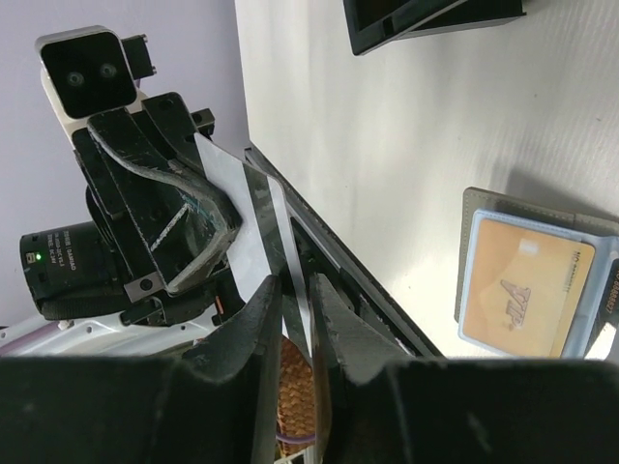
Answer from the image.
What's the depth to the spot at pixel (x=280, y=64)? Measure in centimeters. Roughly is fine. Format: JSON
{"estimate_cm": 51}
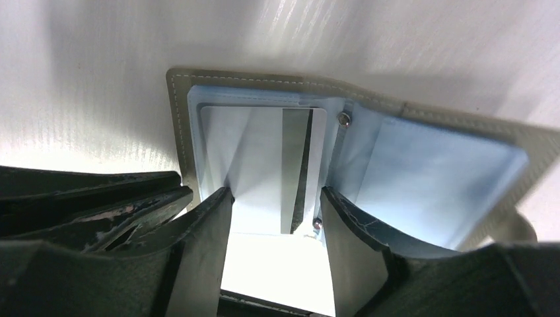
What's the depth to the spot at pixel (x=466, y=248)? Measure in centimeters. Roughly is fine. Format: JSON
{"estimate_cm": 19}
